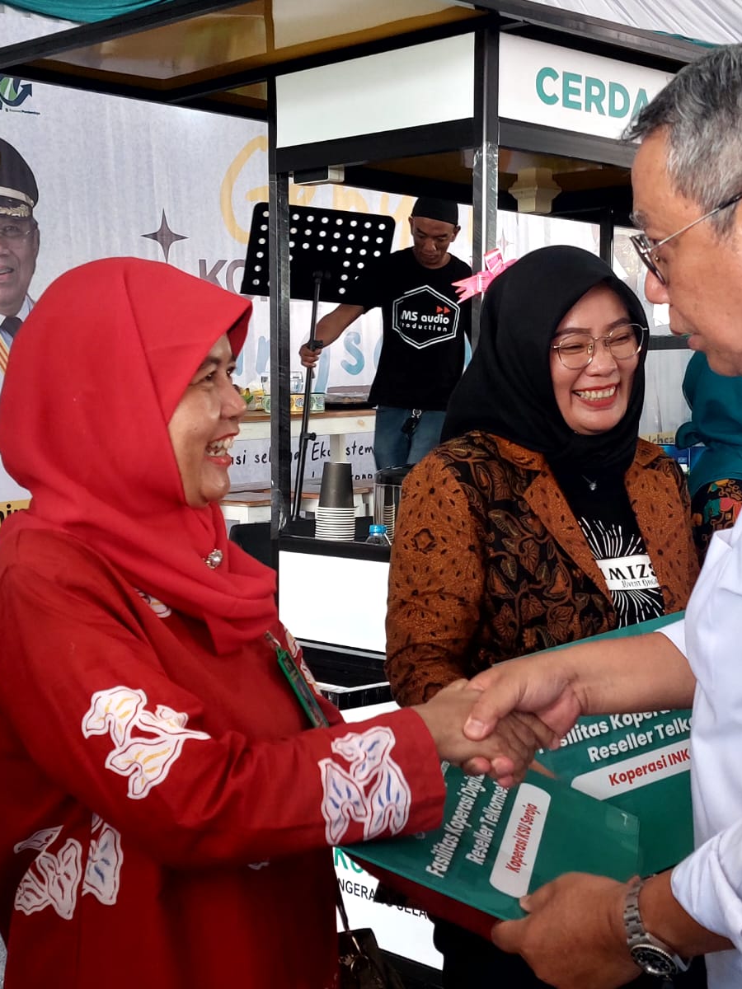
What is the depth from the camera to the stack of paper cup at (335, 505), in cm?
446.5
